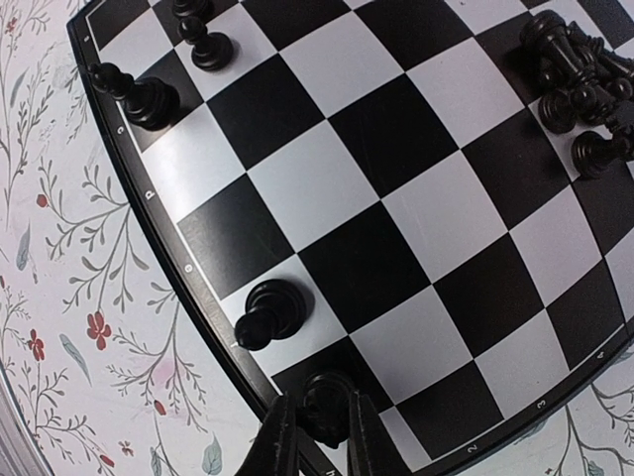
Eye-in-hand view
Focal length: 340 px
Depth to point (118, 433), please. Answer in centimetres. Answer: Its depth is about 13.9 cm.
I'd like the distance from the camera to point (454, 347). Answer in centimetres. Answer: Roughly 10.3 cm from the viewpoint.
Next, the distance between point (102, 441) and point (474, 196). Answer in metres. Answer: About 0.220 m.
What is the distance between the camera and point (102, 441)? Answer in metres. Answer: That's 0.141 m.
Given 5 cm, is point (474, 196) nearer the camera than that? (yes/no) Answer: no
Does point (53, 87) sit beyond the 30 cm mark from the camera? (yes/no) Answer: no
